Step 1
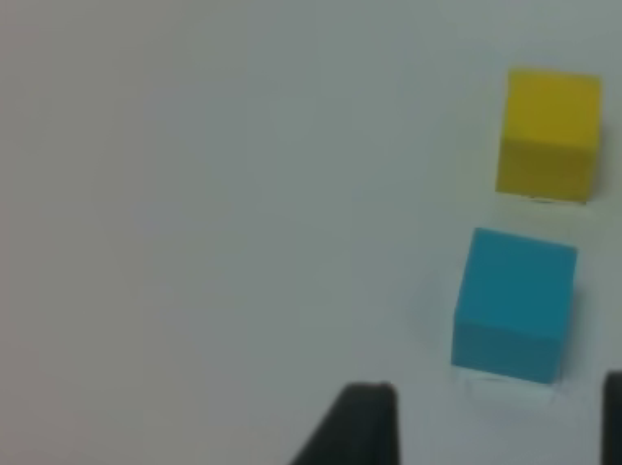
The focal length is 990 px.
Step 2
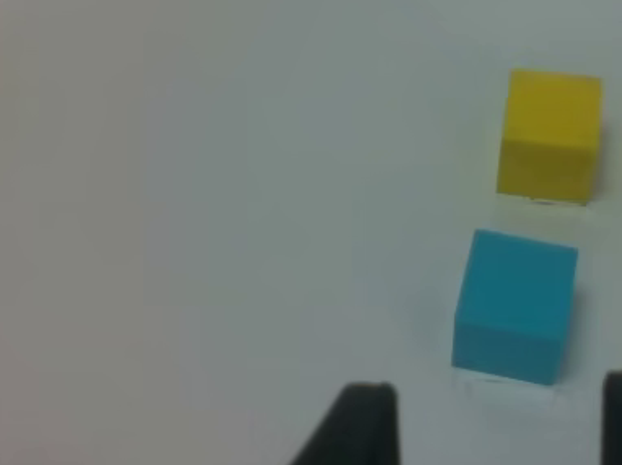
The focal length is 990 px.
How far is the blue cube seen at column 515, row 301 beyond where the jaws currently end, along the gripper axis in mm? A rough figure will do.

221mm.

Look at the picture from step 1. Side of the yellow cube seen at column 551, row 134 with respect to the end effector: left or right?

Right.

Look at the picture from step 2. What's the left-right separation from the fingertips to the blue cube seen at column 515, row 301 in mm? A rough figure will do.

Right by 25mm.

